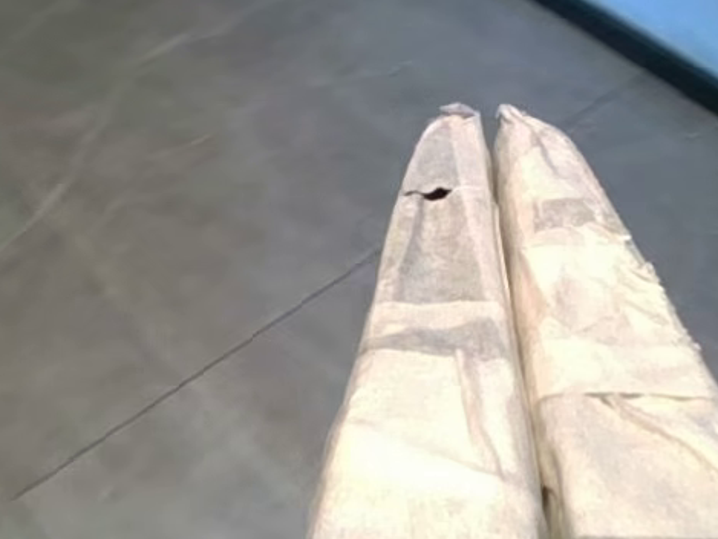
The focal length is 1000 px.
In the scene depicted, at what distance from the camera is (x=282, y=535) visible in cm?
81.9

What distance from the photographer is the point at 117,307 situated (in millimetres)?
975

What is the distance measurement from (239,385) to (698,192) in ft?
1.658

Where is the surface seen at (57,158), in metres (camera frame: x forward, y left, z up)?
(1.110, 0.330, 0.122)

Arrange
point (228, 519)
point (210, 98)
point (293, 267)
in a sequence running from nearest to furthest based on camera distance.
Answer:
point (228, 519), point (293, 267), point (210, 98)

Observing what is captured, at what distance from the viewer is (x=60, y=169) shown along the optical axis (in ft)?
3.605

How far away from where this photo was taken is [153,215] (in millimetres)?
1048

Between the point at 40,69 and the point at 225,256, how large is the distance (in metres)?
0.395

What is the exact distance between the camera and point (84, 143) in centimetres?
112.2

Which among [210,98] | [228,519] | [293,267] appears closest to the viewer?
[228,519]

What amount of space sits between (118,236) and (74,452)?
0.798 ft

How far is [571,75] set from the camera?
1149 millimetres

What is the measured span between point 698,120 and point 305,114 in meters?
0.439

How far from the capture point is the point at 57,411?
0.906 metres

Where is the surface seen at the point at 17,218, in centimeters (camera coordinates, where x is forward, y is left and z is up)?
(105.5, 35.3, 5.4)

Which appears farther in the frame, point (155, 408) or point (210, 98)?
point (210, 98)

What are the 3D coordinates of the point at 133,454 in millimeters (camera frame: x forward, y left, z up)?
(875, 190, -156)

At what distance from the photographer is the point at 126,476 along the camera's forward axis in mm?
861

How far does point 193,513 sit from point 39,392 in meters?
0.194

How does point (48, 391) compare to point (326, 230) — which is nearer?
point (48, 391)

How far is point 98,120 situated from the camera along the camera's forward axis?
1142 millimetres

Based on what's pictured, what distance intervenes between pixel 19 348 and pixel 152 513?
222 mm
